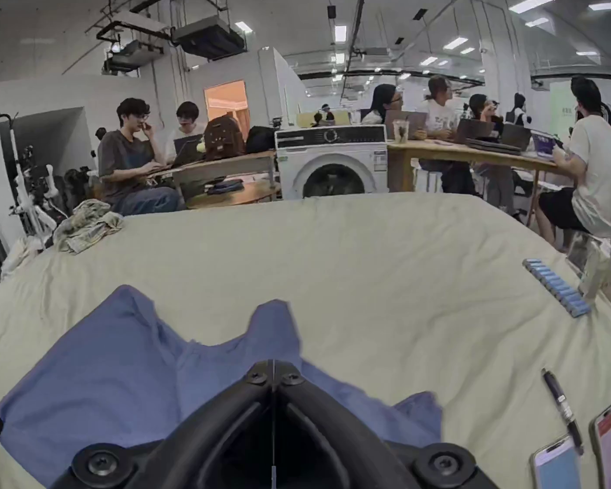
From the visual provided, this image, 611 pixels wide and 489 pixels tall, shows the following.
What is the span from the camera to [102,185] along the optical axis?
1294 millimetres

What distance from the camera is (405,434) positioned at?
185mm

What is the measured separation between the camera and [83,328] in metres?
0.312

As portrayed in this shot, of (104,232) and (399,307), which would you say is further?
(104,232)

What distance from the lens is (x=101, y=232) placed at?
775 millimetres

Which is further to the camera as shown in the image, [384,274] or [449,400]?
[384,274]

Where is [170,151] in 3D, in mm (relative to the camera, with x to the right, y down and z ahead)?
(-998, -723, 1596)

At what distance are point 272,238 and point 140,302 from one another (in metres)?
0.363

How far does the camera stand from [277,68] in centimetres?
514.5

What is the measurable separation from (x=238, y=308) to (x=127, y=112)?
5.829 ft

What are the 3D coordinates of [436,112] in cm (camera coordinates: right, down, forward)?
(116.3, -113.2, 178.7)

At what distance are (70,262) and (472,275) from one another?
1150 millimetres

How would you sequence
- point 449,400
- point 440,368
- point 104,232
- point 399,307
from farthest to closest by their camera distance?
point 104,232 > point 399,307 > point 440,368 > point 449,400

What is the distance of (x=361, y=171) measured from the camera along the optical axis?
1269 mm

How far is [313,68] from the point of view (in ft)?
21.244

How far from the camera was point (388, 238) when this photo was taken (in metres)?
0.588

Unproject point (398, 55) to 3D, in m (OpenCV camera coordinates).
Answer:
(3.057, -5.798, 5.951)

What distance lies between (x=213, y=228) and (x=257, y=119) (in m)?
5.805

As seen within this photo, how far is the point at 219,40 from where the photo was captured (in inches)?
153.26

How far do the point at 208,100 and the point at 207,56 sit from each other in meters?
1.216

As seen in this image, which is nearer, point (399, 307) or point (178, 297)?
point (399, 307)

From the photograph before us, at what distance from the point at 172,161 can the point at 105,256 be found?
1.091 m

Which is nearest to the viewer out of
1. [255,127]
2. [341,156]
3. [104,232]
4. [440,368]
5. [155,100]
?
[440,368]
